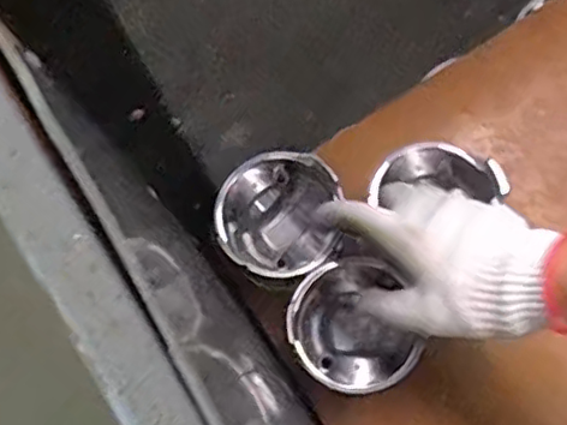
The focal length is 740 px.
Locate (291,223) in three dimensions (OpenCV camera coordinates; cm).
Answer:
(0.6, 0.9, 56.5)

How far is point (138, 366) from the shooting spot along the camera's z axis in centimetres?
19.4

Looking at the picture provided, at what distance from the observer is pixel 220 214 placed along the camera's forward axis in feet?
1.665

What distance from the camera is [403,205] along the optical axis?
0.466m

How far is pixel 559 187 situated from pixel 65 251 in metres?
0.469

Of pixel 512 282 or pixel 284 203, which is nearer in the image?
pixel 512 282

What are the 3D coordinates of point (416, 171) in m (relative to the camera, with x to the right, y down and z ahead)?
(0.092, -0.029, 0.513)

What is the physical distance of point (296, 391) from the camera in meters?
0.541

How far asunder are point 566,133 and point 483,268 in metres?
0.228

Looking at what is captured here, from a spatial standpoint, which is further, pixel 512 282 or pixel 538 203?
pixel 538 203

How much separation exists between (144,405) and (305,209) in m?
0.375

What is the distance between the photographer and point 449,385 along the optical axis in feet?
1.783

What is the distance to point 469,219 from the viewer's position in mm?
457

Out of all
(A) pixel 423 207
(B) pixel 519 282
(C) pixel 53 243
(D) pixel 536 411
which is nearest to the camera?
(C) pixel 53 243

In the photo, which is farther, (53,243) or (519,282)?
(519,282)

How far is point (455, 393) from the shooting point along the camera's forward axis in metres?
0.544

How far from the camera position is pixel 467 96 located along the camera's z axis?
592 mm

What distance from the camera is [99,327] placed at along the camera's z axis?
197 millimetres

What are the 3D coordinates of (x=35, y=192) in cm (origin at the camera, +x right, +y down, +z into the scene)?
(-7.0, -0.6, 20.8)

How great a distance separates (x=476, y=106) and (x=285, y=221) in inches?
7.11

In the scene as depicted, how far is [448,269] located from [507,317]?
0.139 feet

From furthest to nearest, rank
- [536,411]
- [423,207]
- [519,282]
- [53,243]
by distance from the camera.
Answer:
1. [536,411]
2. [423,207]
3. [519,282]
4. [53,243]
